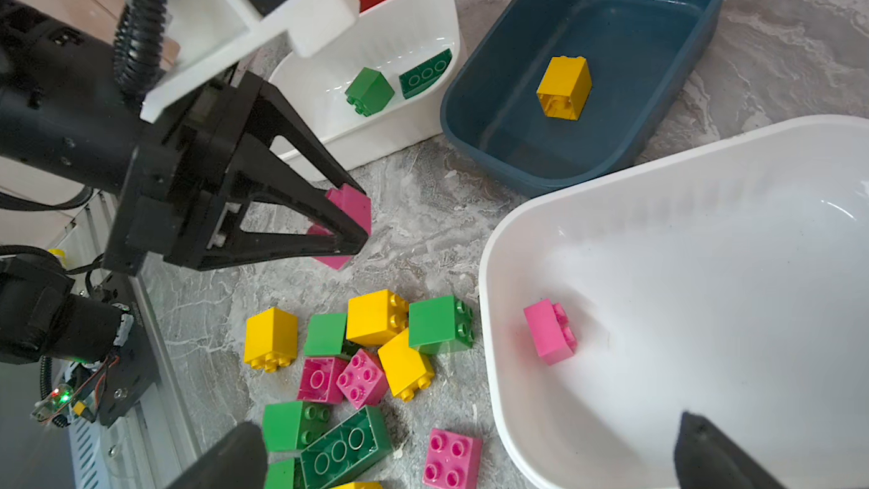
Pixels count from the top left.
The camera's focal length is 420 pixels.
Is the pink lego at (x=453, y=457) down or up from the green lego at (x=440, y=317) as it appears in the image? down
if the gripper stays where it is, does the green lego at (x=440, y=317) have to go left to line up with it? No.
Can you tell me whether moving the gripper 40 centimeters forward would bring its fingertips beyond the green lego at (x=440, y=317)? Yes.
